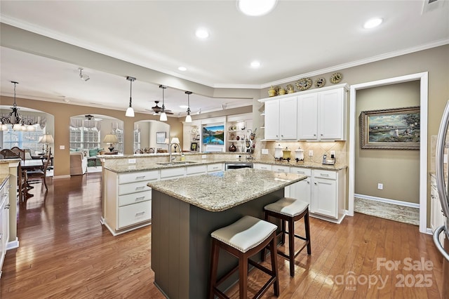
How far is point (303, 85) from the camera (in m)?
3.877
